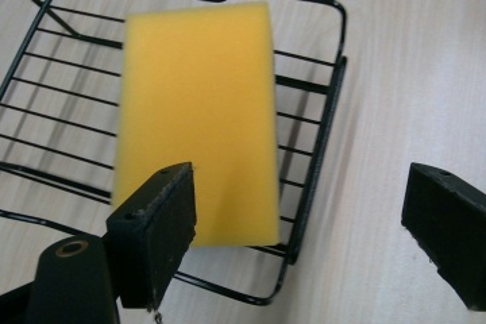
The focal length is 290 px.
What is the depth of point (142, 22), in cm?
13.7
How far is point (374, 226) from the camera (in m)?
0.175
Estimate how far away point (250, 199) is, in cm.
11.9
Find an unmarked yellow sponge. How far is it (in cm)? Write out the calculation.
Position in the image: (199, 114)
Edges: (120, 124), (274, 124)
Span in the image = 274 - 120 = 154 px
Physical span ≈ 6.7 cm
Depth = focal length * physical span / span in the image = 290 * 6.7 / 154 = 12.6 cm
